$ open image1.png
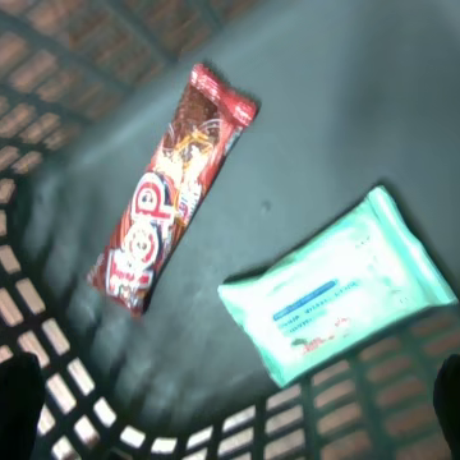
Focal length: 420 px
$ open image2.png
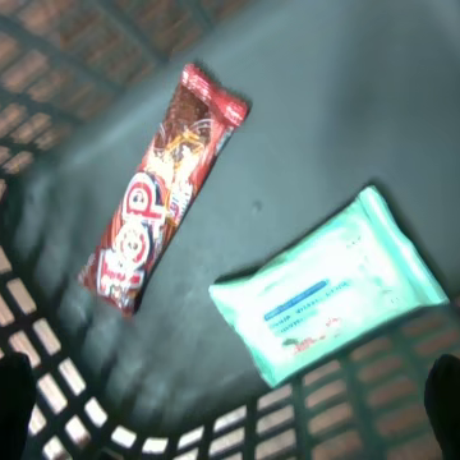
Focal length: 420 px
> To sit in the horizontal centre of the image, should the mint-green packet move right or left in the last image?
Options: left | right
left
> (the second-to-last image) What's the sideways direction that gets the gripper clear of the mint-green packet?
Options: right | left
left
